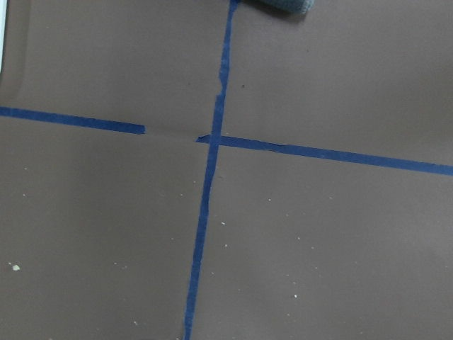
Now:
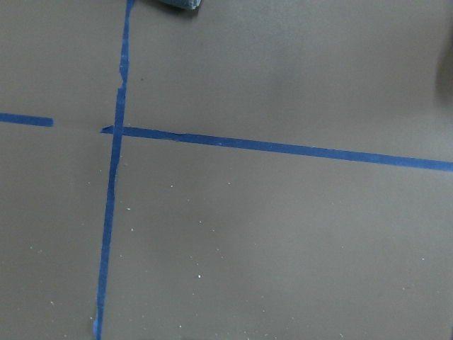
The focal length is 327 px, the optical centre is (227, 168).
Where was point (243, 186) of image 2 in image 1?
[346, 201]
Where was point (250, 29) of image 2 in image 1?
[359, 36]
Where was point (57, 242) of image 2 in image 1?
[144, 257]
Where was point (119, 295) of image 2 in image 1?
[209, 314]
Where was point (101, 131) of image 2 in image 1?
[197, 140]
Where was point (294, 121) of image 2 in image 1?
[402, 134]
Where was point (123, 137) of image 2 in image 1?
[220, 146]
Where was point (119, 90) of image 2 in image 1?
[218, 97]
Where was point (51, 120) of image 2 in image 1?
[144, 127]
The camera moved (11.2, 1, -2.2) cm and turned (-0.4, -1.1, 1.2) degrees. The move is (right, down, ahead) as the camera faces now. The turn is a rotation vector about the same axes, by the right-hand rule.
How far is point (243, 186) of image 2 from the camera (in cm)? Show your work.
Same point in image 1: (346, 201)
Lens distortion: small
Corrected for the turn = (346, 201) rotated by (0.4, 1.1, -1.2) degrees = (354, 196)
Parallax in x = 354 - 243 = 111 px
Pixels from centre = 354 - 227 = 127 px
Depth = (focal length * move right - pixels from centre * move ahead) / parallax = (327 * 11.2 - 127 * (-2.2)) / 111 = (3662.4 - (-279.4)) / 111 = 3941.8 / 111 = 35.5 cm
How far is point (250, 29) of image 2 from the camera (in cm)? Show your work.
Same point in image 1: (359, 36)
Lens distortion: small
Corrected for the turn = (359, 36) rotated by (0.4, 1.1, -1.2) degrees = (364, 29)
Parallax in x = 364 - 250 = 114 px
Pixels from centre = 364 - 227 = 137 px
Depth = (focal length * move right - pixels from centre * move ahead) / parallax = (327 * 11.2 - 137 * (-2.2)) / 114 = (3662.4 - (-301.4)) / 114 = 3963.8 / 114 = 34.8 cm
